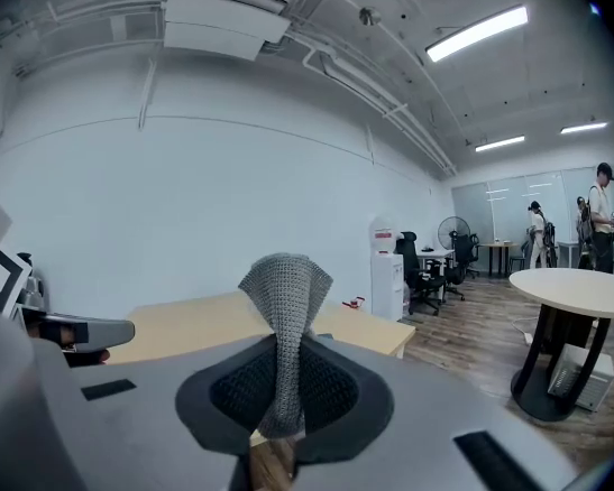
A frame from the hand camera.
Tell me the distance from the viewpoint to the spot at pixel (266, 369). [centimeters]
7.6 cm
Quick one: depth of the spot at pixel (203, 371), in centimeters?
5.0 cm
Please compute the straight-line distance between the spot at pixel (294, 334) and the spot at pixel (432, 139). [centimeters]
395.5 cm
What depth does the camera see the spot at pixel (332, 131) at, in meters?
1.885 m
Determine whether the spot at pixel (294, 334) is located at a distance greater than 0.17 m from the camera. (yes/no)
no
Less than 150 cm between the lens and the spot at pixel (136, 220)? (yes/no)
yes
